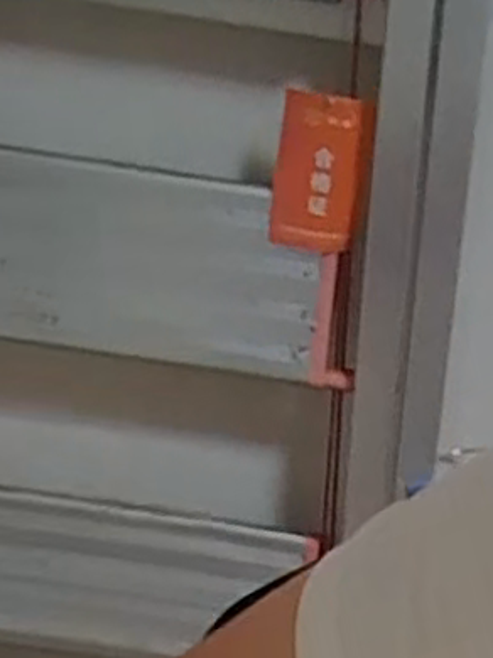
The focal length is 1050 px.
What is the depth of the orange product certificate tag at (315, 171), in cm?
60.3
